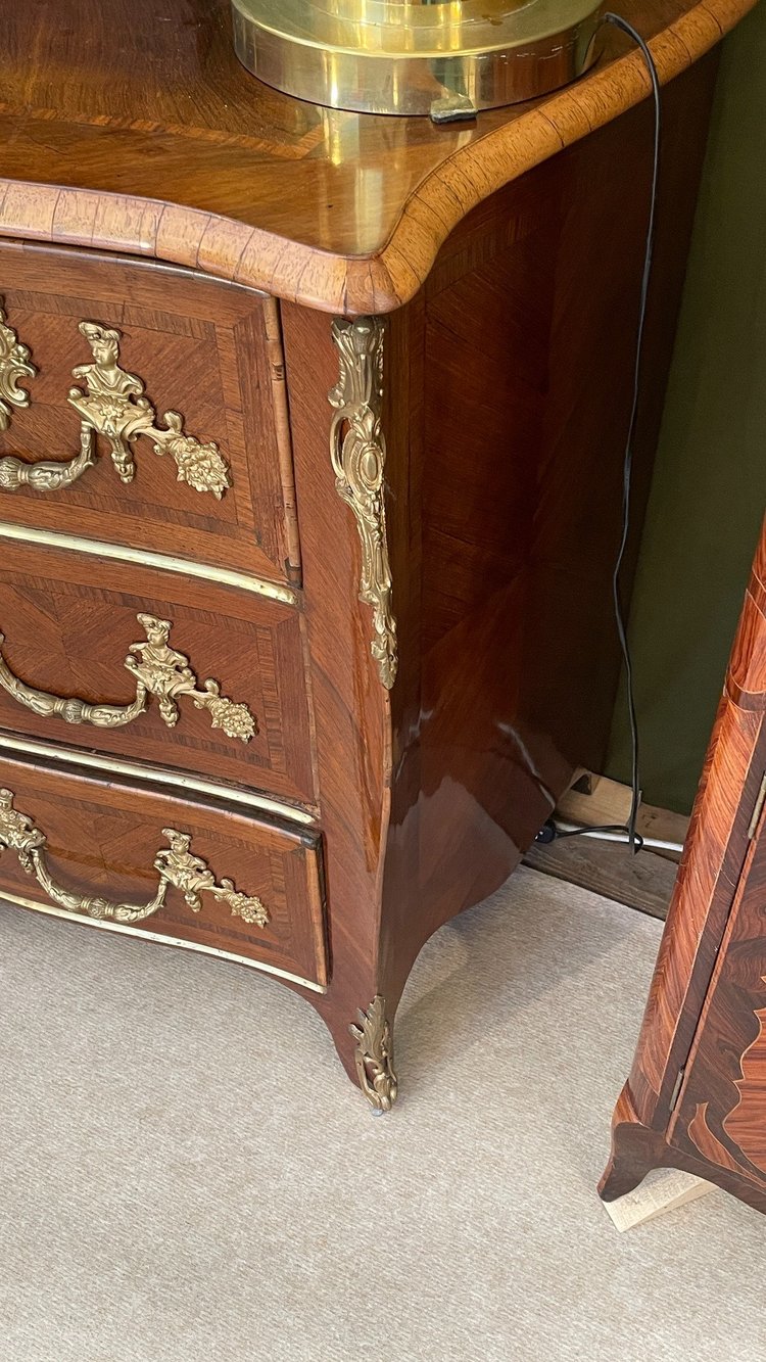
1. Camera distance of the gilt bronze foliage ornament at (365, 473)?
roughly 147.2 cm
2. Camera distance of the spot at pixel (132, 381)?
roughly 152.6 cm
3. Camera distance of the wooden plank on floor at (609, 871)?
roughly 220.5 cm
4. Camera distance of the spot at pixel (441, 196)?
roughly 141.6 cm
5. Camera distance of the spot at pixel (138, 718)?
roughly 175.5 cm
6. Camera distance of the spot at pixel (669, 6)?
roughly 160.1 cm
